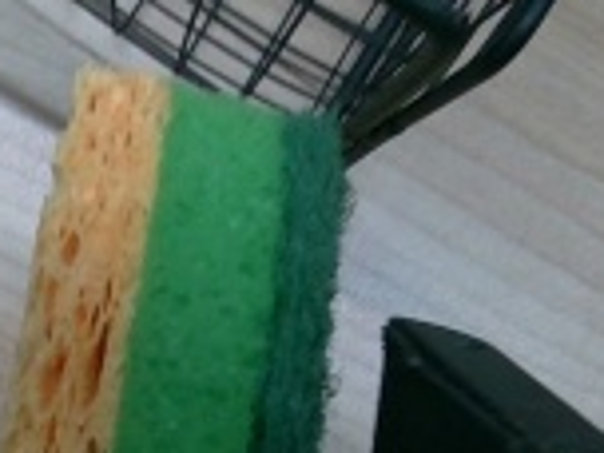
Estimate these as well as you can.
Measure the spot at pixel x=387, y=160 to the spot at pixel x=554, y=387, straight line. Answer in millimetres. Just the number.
55
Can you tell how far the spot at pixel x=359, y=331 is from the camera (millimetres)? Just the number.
175
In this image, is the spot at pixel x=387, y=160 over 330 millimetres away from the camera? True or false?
False
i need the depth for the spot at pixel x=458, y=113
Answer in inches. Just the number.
7.2
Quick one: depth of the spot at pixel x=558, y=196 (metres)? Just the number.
0.186
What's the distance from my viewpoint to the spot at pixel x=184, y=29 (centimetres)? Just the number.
17.4
